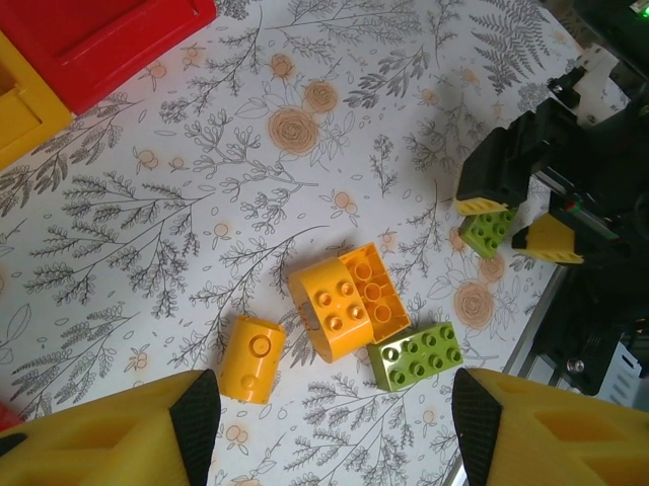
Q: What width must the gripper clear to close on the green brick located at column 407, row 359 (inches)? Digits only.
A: 1.2
